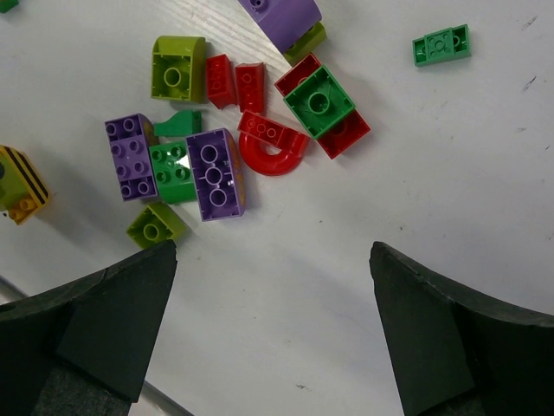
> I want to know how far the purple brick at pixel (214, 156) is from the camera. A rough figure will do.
Maybe 25 cm.
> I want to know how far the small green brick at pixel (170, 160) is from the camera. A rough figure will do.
Maybe 25 cm.
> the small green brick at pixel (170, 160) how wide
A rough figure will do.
Looks like 3 cm.
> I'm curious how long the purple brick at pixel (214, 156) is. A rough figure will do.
Around 6 cm long.
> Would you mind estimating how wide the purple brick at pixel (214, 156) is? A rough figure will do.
I'd estimate 3 cm.
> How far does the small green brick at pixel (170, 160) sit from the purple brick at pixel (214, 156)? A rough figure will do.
They're about 3 cm apart.
